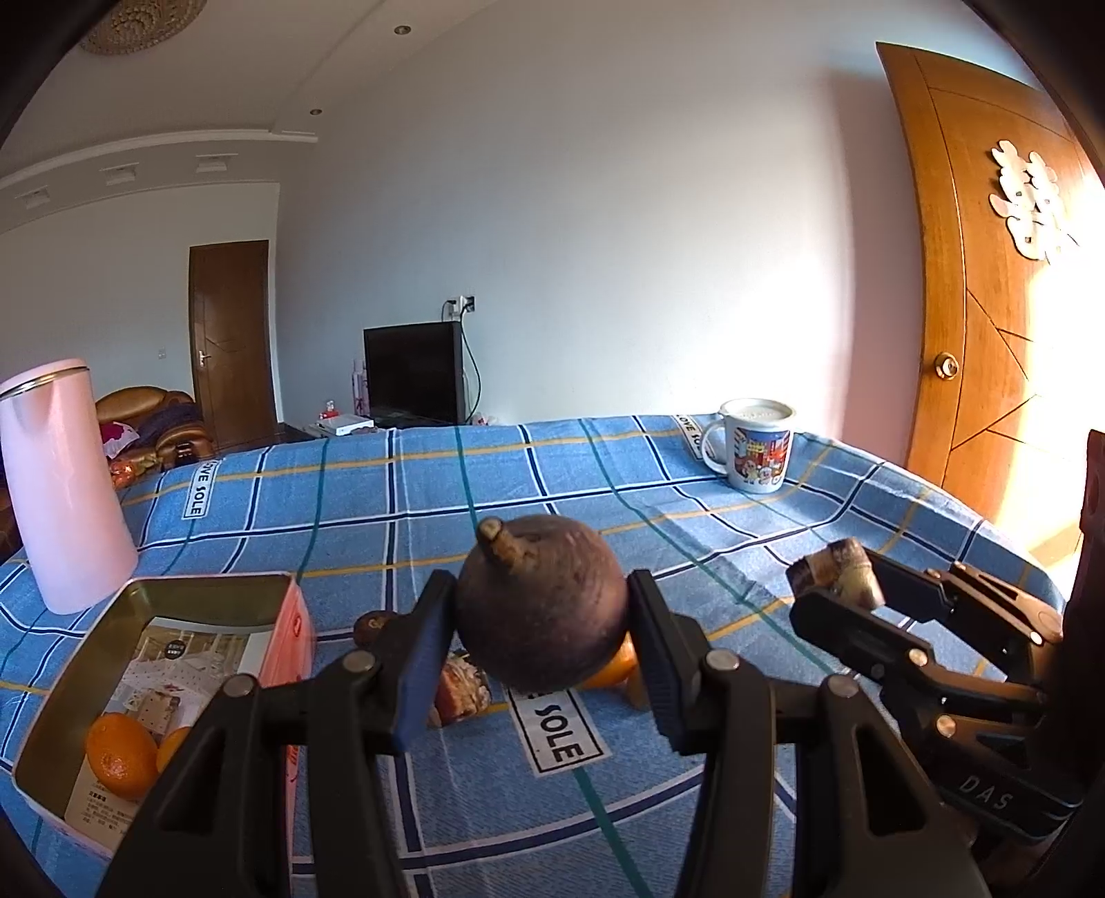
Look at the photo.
the large purple round fruit measured width = 4.3 cm
sensor-to-large purple round fruit distance = 9.4 cm
estimated depth of the printed mug = 42.7 cm
